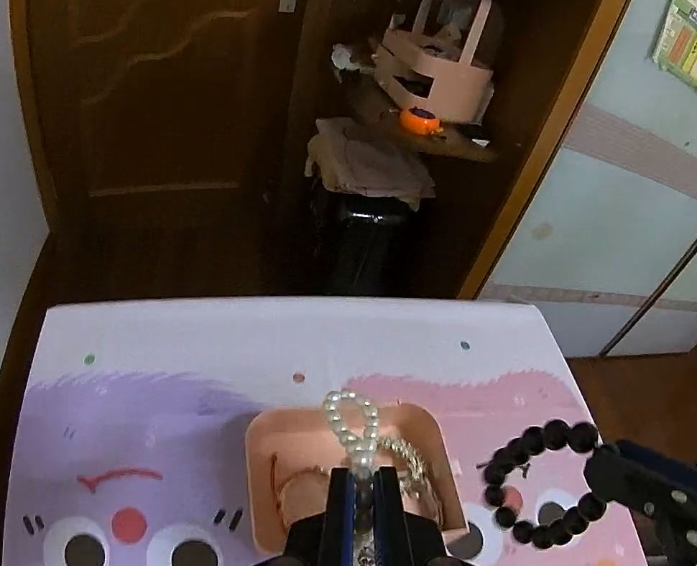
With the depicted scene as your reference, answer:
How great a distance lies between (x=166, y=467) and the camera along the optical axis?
346 millimetres

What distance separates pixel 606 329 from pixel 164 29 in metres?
1.697

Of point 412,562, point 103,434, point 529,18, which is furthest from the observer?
point 529,18

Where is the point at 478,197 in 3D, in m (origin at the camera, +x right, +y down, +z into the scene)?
(0.291, -0.202, 0.972)

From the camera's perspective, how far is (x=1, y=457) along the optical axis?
0.811 meters

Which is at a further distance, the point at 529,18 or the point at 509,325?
the point at 529,18

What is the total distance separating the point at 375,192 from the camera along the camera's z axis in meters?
1.129

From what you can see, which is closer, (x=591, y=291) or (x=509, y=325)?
(x=509, y=325)

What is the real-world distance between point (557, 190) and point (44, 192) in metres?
1.521

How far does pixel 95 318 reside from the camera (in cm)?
44.6

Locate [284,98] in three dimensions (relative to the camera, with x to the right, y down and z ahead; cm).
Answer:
(-19.4, -57.6, 127.8)

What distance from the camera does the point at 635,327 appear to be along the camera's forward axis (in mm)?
1417

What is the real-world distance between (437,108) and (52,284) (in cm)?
127.4

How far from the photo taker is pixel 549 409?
0.482 meters

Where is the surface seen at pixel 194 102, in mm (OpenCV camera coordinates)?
(-458, -567, 1216)

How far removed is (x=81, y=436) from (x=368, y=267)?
0.989 metres

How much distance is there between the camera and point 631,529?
1.237 feet

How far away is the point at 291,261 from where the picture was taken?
1519mm

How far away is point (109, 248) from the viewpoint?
1416 millimetres

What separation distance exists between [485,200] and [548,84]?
309mm

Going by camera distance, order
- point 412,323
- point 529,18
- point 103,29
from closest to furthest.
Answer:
point 412,323 < point 529,18 < point 103,29

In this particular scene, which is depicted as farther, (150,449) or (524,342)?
(524,342)

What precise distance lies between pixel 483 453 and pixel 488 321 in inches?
7.81
